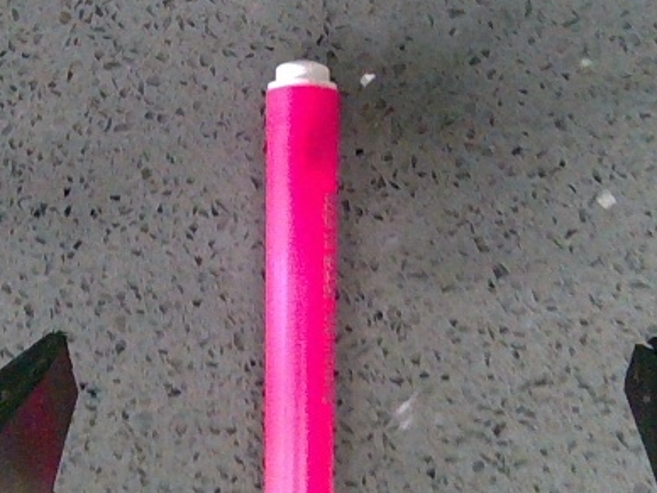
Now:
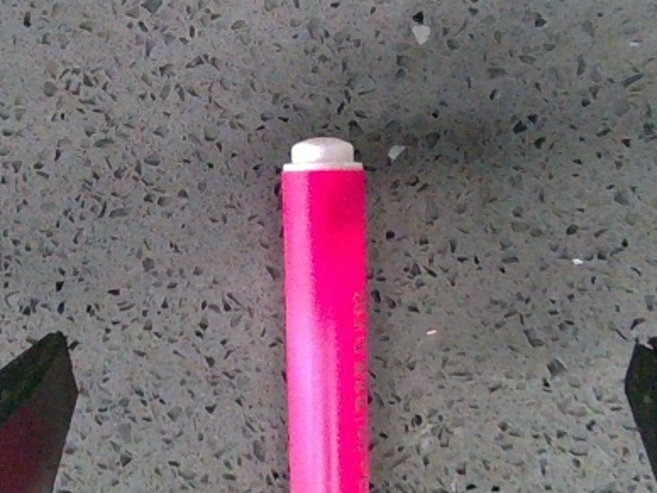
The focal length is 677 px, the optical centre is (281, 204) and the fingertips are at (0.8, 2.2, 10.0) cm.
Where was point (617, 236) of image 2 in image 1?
[555, 157]
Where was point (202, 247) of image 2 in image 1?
[195, 159]
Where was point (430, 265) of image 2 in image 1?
[394, 178]
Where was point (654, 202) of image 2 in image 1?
[588, 128]
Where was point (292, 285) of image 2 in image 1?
[272, 193]
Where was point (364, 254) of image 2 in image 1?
[337, 168]
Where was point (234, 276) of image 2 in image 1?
[222, 185]
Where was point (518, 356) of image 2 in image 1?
[468, 260]
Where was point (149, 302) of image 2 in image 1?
[146, 207]
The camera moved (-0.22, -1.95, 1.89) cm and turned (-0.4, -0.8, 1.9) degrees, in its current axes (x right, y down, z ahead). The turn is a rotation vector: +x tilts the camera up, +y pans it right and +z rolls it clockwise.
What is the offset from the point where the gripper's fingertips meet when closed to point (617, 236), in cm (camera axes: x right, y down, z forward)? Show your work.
In image 1: (555, 157)
Lens distortion: small
With the camera's turn undone = (555, 157) rotated by (0.4, 0.8, -1.9) degrees = (564, 143)
Parallax in y = 143 - 236 = -93 px
Pixels from centre = 143 - 204 = -61 px
Depth = (focal length · move down - pixels from centre · move ahead) / parallax = (677 · (-1.95) - (-61) · 1.89) / (-93) = (-1320.15 - (-115.29)) / (-93) = -1204.86 / (-93) = 13.0 cm
Right of the camera = (x - centre x) · depth / focal length = (617 - 281) · 13.0 / 677 = 6.5 cm
Down from the camera = (y - centre y) · depth / focal length = (236 - 204) · 13.0 / 677 = 0.6 cm
Offset = (right, down, depth) - fingertips = (6.5, 0.6, 13.0) - (0.8, 2.2, 10.0) = (5.7, -1.6, 3.0) cm
Would the fingertips close on that exact spot? no
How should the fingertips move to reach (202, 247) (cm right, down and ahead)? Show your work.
In image 1: (195, 159)
Lens distortion: small
With the camera's turn undone = (195, 159) rotated by (0.4, 0.8, -1.9) degrees = (203, 157)
Parallax in y = 157 - 247 = -90 px
Pixels from centre = 157 - 204 = -47 px
Depth = (focal length · move down - pixels from centre · move ahead) / parallax = (677 · (-1.95) - (-47) · 1.89) / (-90) = (-1320.15 - (-88.83)) / (-90) = -1231.32 / (-90) = 13.7 cm
Right of the camera = (x - centre x) · depth / focal length = (202 - 281) · 13.7 / 677 = -1.6 cm
Down from the camera = (y - centre y) · depth / focal length = (247 - 204) · 13.7 / 677 = 0.9 cm
Offset = (right, down, depth) - fingertips = (-1.6, 0.9, 13.7) - (0.8, 2.2, 10.0) = (-2.4, -1.3, 3.7) cm
Would the fingertips close on that exact spot? no
